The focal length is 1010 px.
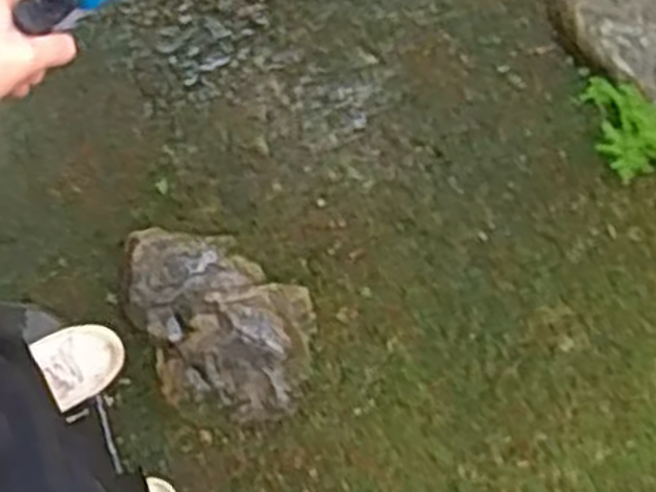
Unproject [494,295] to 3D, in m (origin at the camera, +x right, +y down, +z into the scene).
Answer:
(0.187, 0.055, 1.177)

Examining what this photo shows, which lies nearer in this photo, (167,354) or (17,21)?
(17,21)

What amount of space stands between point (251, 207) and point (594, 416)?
44.8 centimetres

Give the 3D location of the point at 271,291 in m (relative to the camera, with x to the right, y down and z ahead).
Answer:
(-0.065, 0.051, 1.157)

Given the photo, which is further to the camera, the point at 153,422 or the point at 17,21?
the point at 153,422

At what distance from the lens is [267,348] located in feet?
3.656

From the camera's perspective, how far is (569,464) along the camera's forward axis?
43.37 inches

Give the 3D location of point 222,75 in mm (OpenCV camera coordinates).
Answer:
(-132, -214, 1246)

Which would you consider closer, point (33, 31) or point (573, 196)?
point (33, 31)

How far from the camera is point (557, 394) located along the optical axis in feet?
3.680

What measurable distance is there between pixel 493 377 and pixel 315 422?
0.205 m

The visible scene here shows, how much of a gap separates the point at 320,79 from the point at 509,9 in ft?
0.818

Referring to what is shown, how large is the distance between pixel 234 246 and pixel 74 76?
28.8 cm

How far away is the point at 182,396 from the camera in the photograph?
1.145m

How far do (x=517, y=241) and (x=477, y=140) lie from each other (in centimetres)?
13.5

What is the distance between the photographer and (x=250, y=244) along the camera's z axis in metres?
1.203

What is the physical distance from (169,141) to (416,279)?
13.42 inches

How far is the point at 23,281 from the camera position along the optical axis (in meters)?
1.184

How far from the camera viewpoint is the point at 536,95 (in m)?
1.245

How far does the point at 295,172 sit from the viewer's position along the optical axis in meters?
1.233

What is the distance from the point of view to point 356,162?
1.236 m
